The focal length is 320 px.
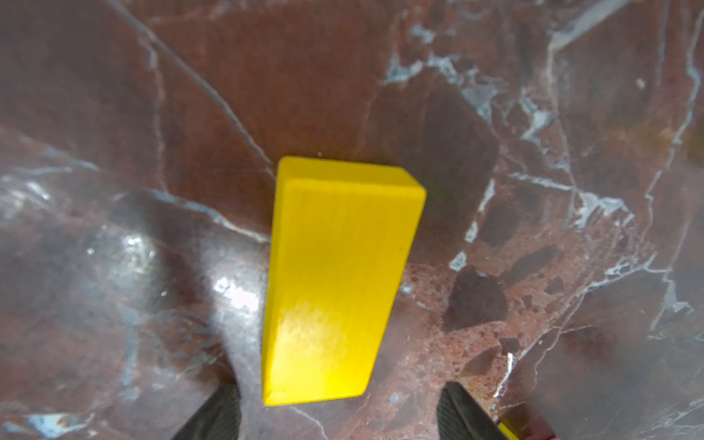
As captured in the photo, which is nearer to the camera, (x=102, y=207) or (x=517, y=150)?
(x=102, y=207)

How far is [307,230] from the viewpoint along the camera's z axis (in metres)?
0.061

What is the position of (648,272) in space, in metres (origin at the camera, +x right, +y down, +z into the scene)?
(0.115, 0.019, 0.128)

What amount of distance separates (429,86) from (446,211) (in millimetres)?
31

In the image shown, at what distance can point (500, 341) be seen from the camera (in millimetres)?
123

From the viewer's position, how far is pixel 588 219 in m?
0.104

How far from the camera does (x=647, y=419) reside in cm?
21.2

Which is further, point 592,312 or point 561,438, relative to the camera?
point 561,438

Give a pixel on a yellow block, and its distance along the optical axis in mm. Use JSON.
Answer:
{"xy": [339, 277], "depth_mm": 68}

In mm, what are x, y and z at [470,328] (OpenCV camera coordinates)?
(41, 36, 113)

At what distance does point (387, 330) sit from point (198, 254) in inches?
2.42

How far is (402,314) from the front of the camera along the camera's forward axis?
0.330 feet

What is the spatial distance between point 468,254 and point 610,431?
20.3 centimetres

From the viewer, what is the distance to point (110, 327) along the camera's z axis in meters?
0.074

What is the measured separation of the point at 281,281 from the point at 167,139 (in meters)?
0.034

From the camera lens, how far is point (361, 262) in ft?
0.223

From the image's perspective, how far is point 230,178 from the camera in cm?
6.6

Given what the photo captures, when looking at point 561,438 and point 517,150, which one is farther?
point 561,438
